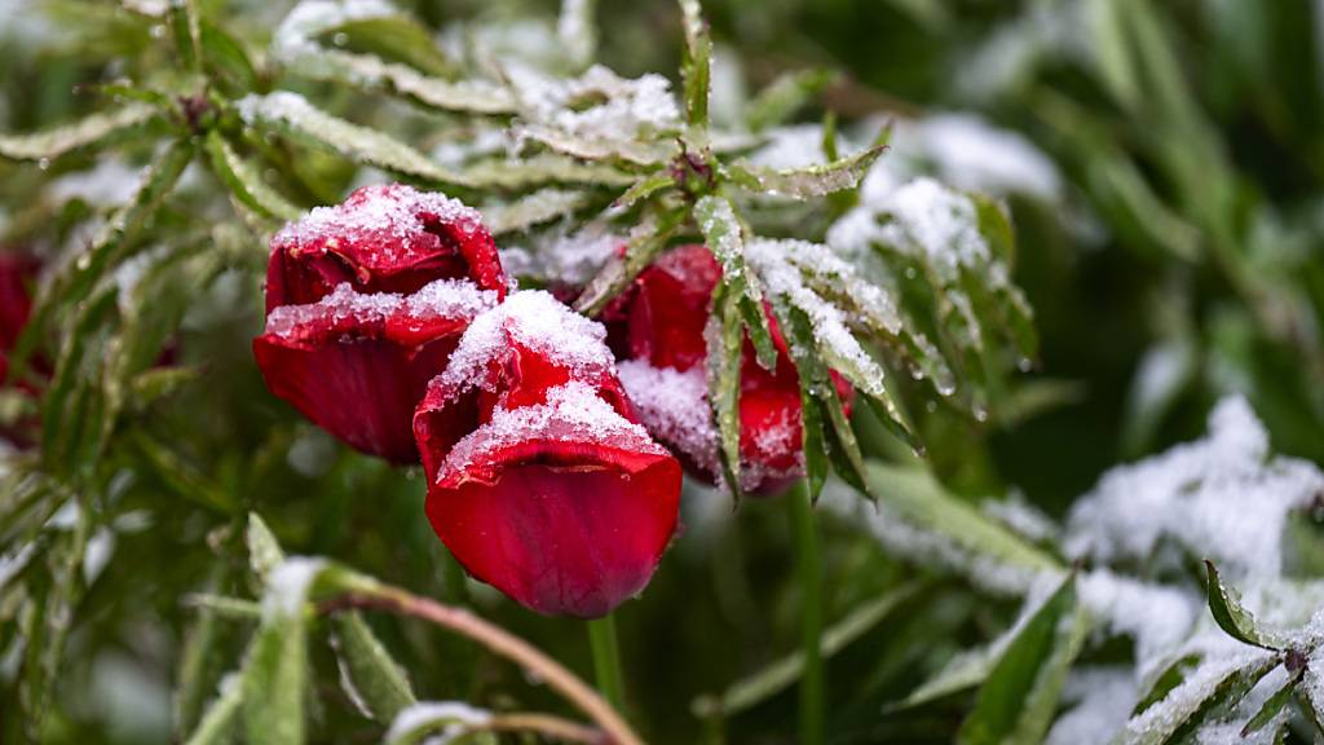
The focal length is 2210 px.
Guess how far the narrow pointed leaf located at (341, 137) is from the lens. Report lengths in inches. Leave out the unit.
19.9
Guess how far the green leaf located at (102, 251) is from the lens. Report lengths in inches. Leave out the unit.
20.3
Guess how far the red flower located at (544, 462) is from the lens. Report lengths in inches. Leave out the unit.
17.1
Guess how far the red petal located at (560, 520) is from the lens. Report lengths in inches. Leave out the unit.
17.4
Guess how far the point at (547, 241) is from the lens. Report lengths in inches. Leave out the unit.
20.4
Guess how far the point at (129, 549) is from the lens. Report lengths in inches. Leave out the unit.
23.7
